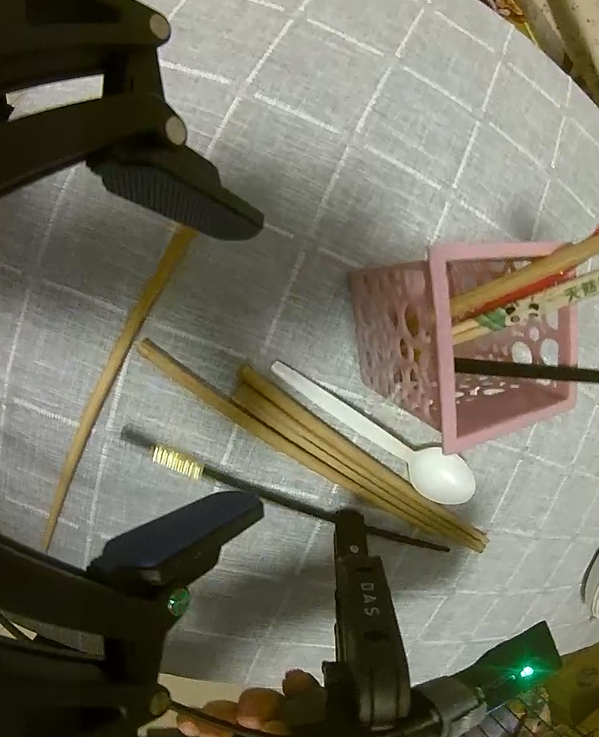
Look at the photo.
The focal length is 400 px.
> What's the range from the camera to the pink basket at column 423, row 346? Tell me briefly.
The pink basket at column 423, row 346 sits about 14.7 centimeters away.
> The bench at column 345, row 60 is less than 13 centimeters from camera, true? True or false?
false
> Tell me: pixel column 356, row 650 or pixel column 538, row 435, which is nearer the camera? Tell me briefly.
The closer one is pixel column 356, row 650.
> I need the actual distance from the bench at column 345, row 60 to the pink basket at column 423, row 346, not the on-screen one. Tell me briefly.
Best guess: 18.8 centimeters.
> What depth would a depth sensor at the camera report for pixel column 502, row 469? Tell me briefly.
Pixel column 502, row 469 sits about 27.2 centimeters away.
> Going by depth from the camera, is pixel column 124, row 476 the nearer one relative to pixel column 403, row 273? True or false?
false
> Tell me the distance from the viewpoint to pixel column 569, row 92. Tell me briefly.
About 21.7 centimeters from the camera.
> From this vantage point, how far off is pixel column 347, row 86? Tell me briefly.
Around 19.3 centimeters.
